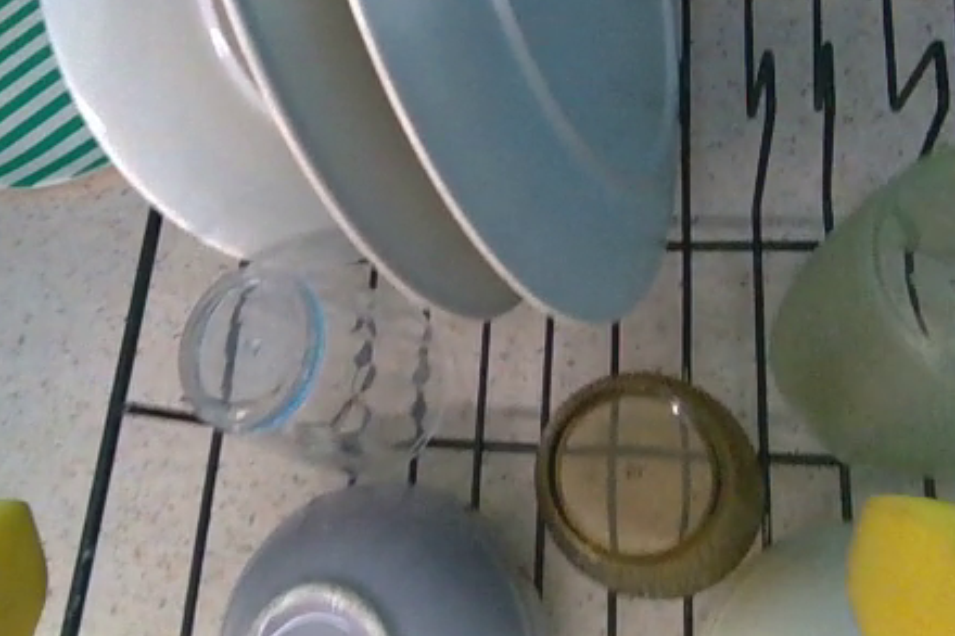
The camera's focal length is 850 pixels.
Q1. If the robot clears objects from right to left in the image, which does it pick first, the brown cup seen at 650,485 or the frosted cup seen at 949,307?
(A) the frosted cup
(B) the brown cup
A1. A

Q2. Discarding the one that sits lower in the picture, which of the brown cup seen at 650,485 or the frosted cup seen at 949,307 is kept?
(A) the brown cup
(B) the frosted cup
A2. B

Q3. To drag a cursor across this photo from the frosted cup seen at 949,307 to the brown cup seen at 650,485, which way would you move the mouse, right or left?
(A) right
(B) left
A3. B

Q4. If you crop this photo a little at a time from the top edge, which of the frosted cup seen at 949,307 or the brown cup seen at 650,485 gets cut off first?
(A) the brown cup
(B) the frosted cup
A4. B

